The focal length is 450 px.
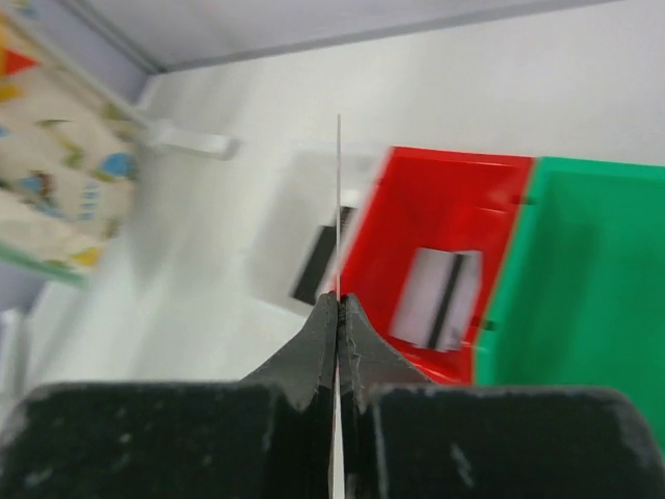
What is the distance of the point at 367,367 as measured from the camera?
0.084 m

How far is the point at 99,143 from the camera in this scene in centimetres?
62.7

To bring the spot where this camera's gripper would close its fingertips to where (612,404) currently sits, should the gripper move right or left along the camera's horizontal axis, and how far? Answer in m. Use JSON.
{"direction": "right", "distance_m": 0.019}

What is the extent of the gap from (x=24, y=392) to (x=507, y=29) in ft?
2.669

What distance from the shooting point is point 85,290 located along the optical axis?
0.699m

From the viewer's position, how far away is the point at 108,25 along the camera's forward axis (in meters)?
0.826

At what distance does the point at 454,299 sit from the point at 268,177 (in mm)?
302

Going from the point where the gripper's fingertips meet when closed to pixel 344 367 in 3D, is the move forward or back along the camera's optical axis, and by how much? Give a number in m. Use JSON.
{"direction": "back", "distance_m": 0.063}

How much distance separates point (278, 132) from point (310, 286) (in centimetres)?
24.1

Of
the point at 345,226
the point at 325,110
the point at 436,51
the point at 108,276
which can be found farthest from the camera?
the point at 108,276

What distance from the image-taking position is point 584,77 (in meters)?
0.395

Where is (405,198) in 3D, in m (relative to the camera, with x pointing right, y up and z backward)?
(0.063, 0.044, -0.387)

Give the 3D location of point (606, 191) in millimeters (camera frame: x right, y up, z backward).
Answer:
(181, 38, -291)

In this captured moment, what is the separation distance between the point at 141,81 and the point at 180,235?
1.443 ft

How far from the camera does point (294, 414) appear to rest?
4.2cm

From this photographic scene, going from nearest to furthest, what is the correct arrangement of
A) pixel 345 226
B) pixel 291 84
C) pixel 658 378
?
1. pixel 658 378
2. pixel 345 226
3. pixel 291 84

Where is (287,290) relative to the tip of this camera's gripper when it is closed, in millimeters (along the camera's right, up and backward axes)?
(-49, -26, -327)

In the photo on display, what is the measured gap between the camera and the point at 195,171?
66.5 cm

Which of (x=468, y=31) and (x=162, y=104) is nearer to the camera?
(x=468, y=31)

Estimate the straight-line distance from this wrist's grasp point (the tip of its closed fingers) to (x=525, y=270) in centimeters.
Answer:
19.1

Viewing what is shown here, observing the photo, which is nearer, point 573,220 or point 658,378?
point 658,378

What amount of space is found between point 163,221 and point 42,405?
0.664 meters

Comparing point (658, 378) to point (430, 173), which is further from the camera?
point (430, 173)

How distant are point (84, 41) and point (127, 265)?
0.444 metres

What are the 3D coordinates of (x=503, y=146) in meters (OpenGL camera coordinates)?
(0.158, 0.096, -0.412)

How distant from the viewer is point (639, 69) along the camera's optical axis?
37.1 centimetres

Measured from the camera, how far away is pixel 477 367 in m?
0.283
